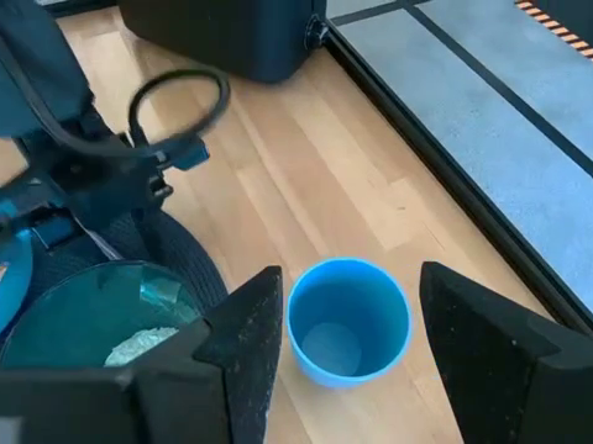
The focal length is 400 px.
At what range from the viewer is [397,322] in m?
0.261

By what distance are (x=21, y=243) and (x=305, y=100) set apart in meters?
0.328

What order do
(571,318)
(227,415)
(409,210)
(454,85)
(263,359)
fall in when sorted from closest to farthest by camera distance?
(227,415), (263,359), (571,318), (409,210), (454,85)

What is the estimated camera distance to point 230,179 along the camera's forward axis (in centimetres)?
42.1

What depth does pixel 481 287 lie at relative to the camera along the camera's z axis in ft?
0.281

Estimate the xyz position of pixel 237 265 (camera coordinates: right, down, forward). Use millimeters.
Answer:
(-53, 40, 371)

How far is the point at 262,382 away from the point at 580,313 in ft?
1.191

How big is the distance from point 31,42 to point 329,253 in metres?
0.272

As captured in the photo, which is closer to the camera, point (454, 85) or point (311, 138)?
point (311, 138)

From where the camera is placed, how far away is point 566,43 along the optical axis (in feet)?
6.520

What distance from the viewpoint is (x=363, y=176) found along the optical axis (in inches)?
16.86

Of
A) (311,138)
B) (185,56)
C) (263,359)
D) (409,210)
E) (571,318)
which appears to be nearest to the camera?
(263,359)

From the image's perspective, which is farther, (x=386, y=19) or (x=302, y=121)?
(x=386, y=19)

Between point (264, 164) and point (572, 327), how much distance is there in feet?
1.077

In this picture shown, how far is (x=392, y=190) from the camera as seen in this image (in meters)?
0.421

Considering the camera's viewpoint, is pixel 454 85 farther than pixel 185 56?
Yes

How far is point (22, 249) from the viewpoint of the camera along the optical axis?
31.5 centimetres

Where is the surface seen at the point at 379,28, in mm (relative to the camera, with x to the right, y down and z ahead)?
(427, -985, 2016)

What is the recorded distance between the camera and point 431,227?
1.308ft

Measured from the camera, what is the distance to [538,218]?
4.661ft

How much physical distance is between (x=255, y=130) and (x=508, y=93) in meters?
1.733

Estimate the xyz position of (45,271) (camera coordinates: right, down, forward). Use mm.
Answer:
(-222, 44, 358)

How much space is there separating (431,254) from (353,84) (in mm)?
245
